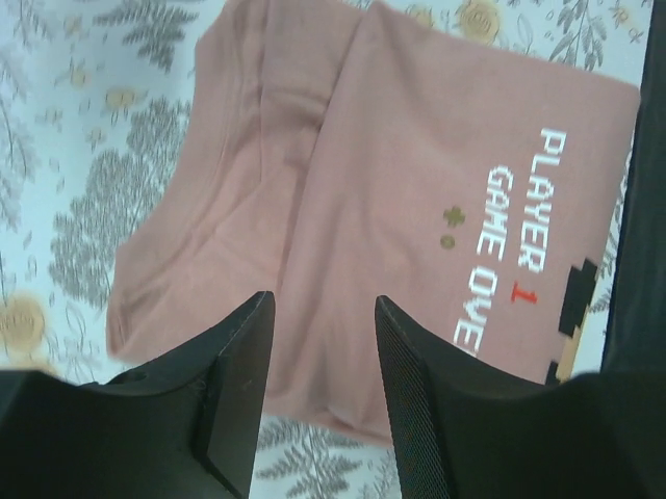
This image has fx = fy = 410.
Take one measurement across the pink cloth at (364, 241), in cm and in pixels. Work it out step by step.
Actual size ≈ 24.0 cm
Edge pixels: (305, 420), (434, 31)
Apparent size = √((434 − 305)² + (420 − 31)²) = 410 px
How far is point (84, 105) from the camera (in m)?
0.238
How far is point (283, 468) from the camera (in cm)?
23.7
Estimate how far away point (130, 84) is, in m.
0.241
